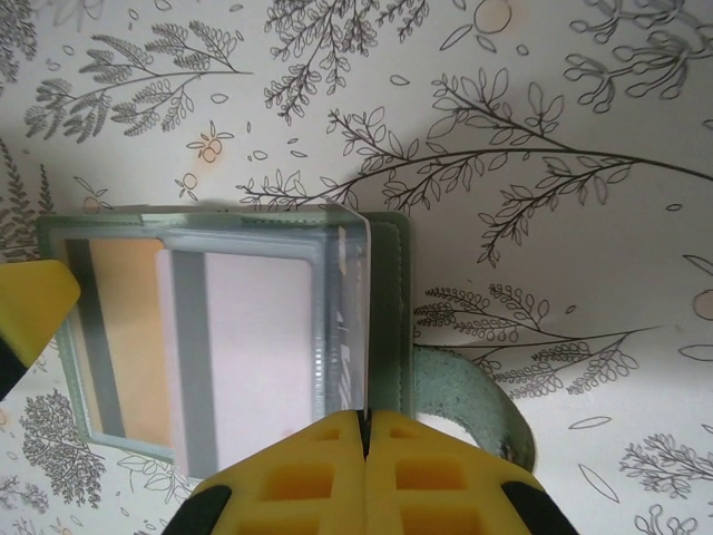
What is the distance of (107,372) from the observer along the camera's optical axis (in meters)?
0.18

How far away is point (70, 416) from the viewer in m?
0.21

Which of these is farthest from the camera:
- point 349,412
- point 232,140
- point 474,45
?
point 232,140

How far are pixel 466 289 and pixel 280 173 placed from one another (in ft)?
0.23

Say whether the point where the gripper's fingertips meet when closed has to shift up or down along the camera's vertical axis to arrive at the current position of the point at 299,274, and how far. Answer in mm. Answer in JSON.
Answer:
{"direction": "up", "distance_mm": 33}

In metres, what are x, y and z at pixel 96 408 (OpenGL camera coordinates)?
(-0.119, -0.064, -0.195)

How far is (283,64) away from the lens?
0.433 feet

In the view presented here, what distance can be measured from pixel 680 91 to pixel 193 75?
13.9cm

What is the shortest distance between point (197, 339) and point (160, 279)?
26 mm

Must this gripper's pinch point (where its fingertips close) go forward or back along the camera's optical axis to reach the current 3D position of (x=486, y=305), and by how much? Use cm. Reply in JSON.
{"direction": "forward", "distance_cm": 3.1}

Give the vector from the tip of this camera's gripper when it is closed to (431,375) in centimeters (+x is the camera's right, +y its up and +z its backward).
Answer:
(2.1, 0.3, -4.0)

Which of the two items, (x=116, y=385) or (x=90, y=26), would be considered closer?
(x=90, y=26)

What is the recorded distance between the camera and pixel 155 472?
192 millimetres

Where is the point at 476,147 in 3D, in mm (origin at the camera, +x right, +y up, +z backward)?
(31, 32, -117)

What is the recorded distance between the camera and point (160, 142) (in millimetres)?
155

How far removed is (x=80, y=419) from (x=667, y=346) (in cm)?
23.7

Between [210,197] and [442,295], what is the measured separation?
0.09 metres

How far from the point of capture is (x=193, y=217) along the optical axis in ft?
0.50

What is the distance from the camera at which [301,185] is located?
0.14 m

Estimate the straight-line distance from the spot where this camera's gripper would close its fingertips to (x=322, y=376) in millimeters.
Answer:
49

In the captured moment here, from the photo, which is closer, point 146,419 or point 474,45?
point 474,45

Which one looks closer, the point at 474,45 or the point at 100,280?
the point at 474,45

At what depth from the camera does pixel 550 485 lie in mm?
128

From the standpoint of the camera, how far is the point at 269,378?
0.486ft

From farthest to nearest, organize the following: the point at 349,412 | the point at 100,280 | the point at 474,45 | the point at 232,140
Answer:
the point at 100,280 > the point at 232,140 > the point at 474,45 > the point at 349,412

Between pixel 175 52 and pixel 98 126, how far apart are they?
1.80 inches

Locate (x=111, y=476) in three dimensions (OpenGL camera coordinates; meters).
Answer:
(-0.118, -0.099, -0.204)
